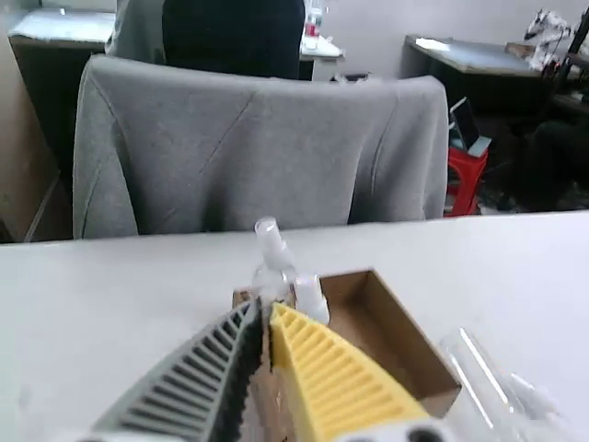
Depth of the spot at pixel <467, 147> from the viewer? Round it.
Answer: About 1.59 m.
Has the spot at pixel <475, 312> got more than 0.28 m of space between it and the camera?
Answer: Yes.
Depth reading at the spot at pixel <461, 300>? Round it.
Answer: That's 0.51 m.
